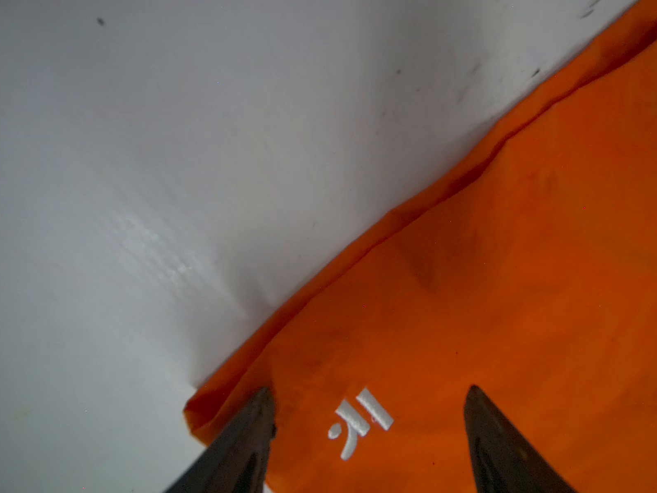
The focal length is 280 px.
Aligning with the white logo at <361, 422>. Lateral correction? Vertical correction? Left 0.1in, down 1.5in
